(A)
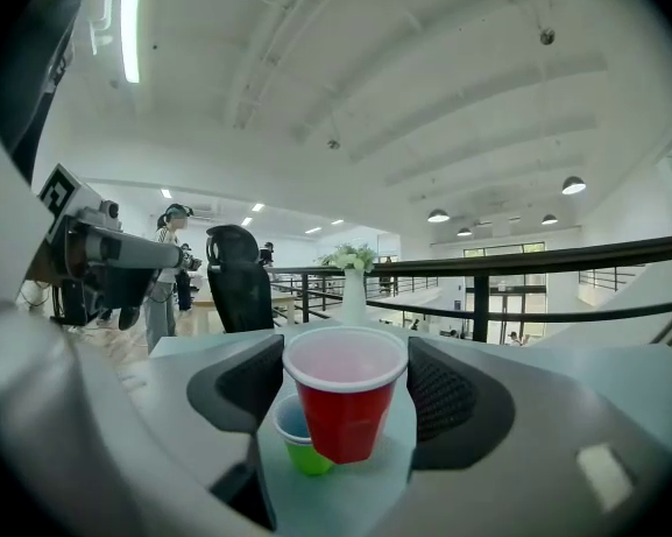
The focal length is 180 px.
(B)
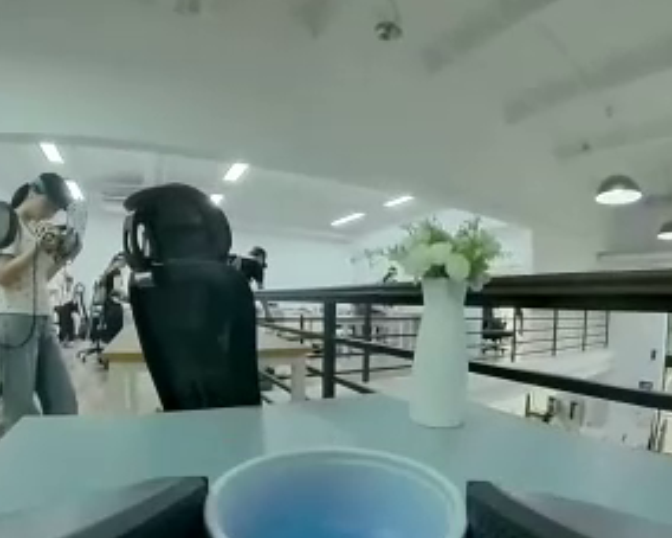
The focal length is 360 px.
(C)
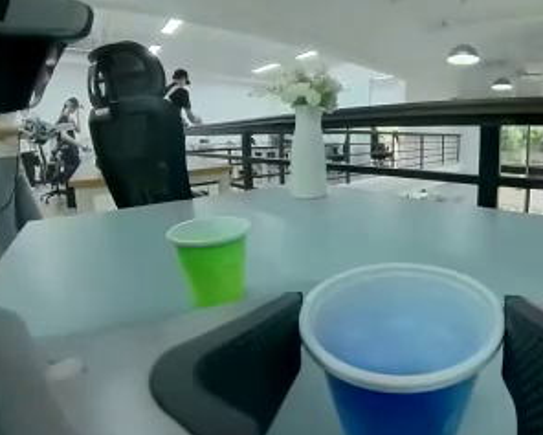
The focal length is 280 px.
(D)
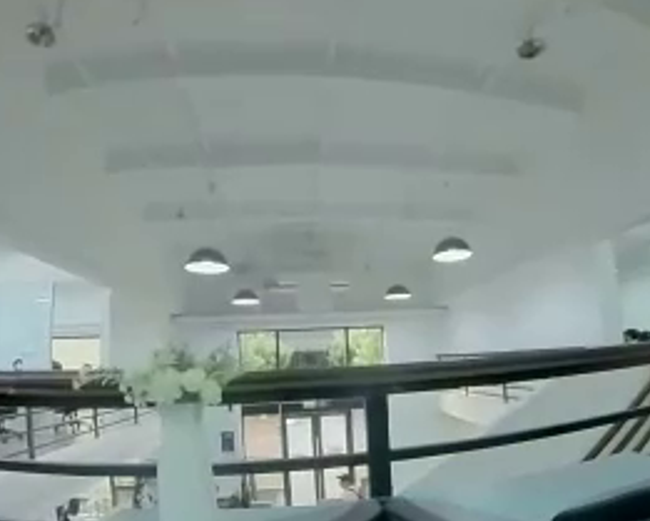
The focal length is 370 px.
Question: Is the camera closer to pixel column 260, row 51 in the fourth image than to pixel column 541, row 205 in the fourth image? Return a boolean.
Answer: True

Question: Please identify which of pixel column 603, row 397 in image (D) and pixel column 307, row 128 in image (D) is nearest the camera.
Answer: Pixel column 603, row 397 in image (D).

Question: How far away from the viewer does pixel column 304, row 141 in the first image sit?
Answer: Approx. 10.0 feet.

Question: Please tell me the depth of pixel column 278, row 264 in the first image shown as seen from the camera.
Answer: Approx. 19.9 feet.

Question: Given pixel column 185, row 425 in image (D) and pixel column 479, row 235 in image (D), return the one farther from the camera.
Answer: Pixel column 479, row 235 in image (D).

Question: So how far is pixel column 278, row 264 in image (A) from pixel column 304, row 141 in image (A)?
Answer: Approx. 13.4 feet.

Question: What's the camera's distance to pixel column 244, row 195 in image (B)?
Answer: Approx. 20.5 feet.

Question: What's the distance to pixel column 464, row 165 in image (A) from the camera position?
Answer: Approx. 10.6 feet.

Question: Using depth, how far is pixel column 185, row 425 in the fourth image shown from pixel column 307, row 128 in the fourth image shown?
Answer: Approx. 13.8 feet.

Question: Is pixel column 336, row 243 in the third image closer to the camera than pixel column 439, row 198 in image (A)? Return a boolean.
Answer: True

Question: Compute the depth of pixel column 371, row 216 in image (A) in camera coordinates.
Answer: Approx. 15.8 feet.

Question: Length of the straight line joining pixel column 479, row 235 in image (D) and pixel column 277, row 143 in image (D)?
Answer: Approx. 11.4 feet.

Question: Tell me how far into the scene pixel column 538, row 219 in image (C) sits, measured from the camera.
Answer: Approx. 1.2 feet.

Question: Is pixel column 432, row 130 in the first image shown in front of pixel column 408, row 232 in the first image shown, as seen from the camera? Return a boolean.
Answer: True

